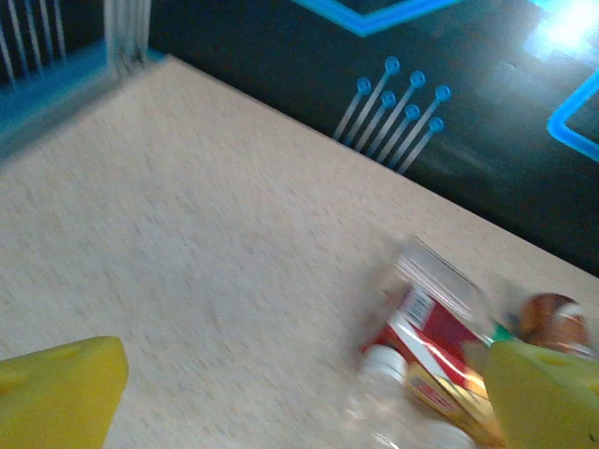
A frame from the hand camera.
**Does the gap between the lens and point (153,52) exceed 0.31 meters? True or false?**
true

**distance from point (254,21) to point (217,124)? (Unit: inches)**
Roughly 5.6 inches.

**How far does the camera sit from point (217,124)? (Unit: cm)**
Point (217,124) sits about 45.0 centimeters away.

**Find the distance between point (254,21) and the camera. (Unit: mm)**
Roughly 457 millimeters.

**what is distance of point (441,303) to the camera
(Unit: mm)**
324 millimeters or so.

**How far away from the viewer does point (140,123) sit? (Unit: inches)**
Looks like 15.8 inches.

